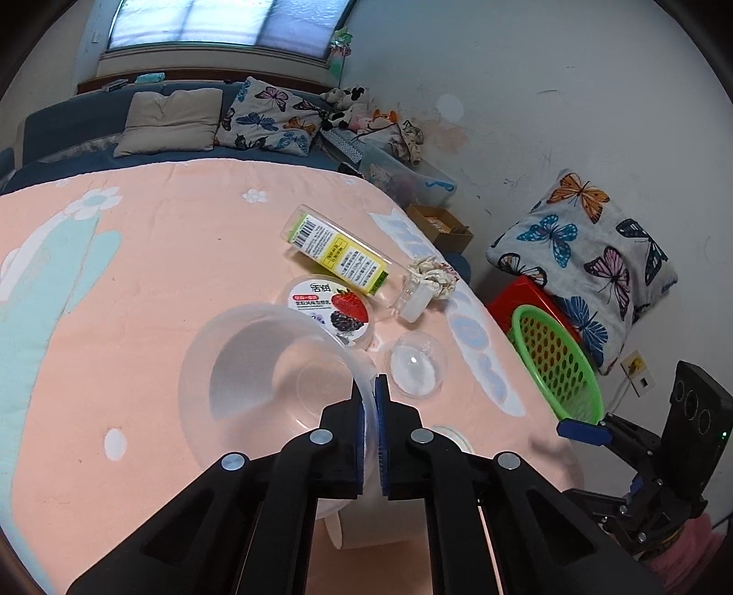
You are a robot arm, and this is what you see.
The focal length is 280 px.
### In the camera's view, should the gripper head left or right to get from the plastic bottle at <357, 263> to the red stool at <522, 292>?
Right.

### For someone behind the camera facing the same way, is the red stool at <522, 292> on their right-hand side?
Yes.

